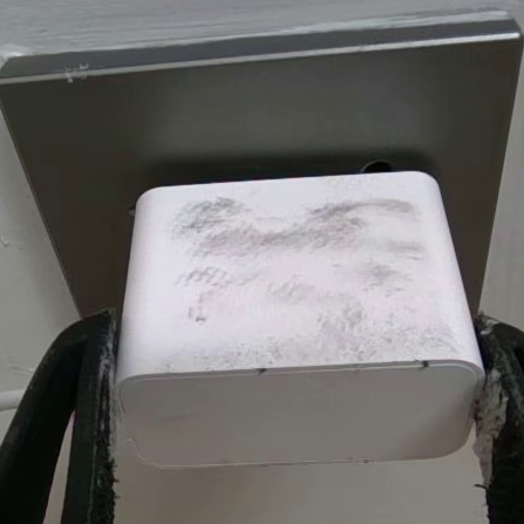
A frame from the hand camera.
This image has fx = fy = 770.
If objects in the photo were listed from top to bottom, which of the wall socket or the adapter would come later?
the adapter
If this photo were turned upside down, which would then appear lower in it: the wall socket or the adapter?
the wall socket
